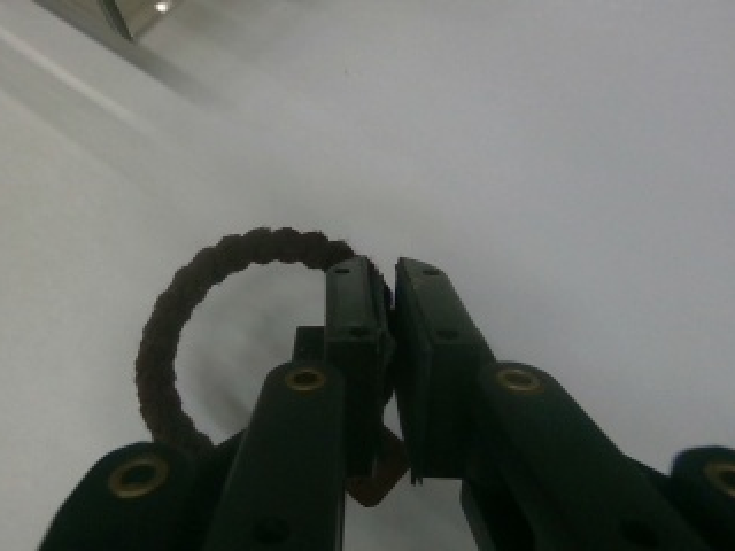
The camera's distance to the surface at column 320, row 191 comes out to 16.8cm.
Going straight from the surface at column 511, row 189 to the surface at column 671, row 338 covers 6.9cm.
The z-distance from the camera to the surface at column 70, row 145 is 16.2cm.
The camera's distance to the surface at column 671, row 338 comes out to 16.3cm.
